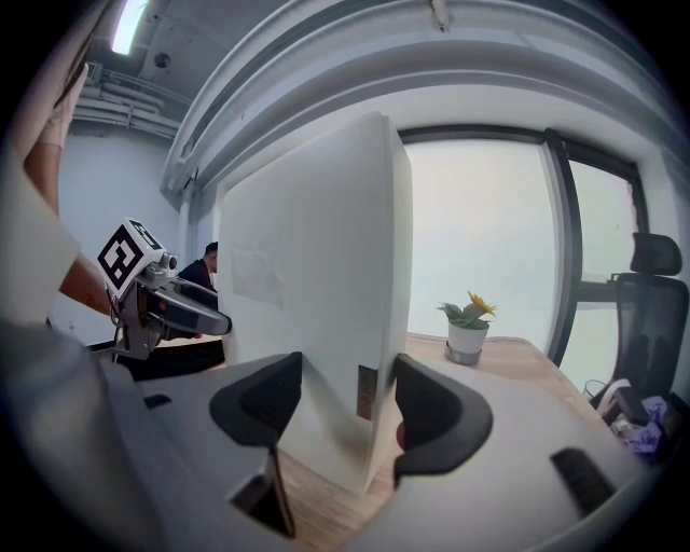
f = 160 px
Q: Locate any box with one point.
A: <313, 292>
Q: depth of point <235, 177> relative to point <378, 329>, how much more
(in meters) Reply in plain English.
A: About 1.169 metres further away.
Q: Please tell me the depth of point <311, 132> as seen from the camera. (in meters) Reply in plain English.
A: Estimated at 0.806 metres.
